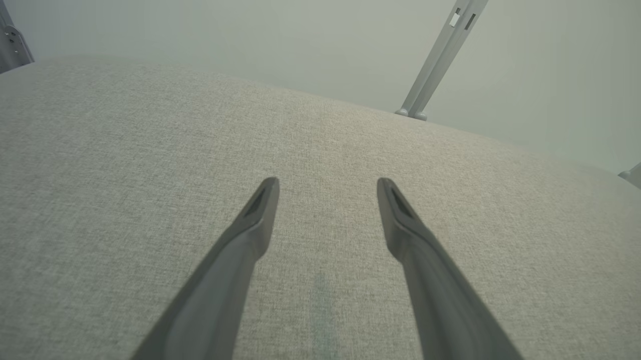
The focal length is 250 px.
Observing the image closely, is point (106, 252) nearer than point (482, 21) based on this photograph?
Yes

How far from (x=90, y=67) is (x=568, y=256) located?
529 millimetres

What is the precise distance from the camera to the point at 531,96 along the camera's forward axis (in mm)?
667

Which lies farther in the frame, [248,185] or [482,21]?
[482,21]

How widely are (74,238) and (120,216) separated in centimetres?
2.4

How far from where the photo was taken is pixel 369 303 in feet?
0.472

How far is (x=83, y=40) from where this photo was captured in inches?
21.17

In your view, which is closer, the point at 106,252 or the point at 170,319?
the point at 170,319

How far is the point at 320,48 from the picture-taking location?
575 millimetres

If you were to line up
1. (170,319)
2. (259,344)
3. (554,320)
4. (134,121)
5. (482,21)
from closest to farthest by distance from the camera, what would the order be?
(170,319) → (259,344) → (554,320) → (134,121) → (482,21)

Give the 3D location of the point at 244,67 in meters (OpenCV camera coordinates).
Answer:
(-0.187, -0.259, 0.599)

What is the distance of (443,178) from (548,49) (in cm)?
63.7

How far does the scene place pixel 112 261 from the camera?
0.417 ft

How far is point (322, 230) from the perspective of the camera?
0.171 m

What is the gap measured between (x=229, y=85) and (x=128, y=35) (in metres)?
0.456

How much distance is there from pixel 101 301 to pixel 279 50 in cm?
58.1

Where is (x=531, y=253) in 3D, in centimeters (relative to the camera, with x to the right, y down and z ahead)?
(18.3, 7.1, 20.5)

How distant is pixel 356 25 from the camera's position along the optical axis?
21.39 inches

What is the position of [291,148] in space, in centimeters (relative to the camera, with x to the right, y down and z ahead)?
(-2.7, -2.1, 22.7)

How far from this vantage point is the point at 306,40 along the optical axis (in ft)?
1.844

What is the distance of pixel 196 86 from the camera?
0.275 metres

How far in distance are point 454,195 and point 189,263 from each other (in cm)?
22.8

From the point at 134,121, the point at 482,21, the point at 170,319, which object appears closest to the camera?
the point at 170,319
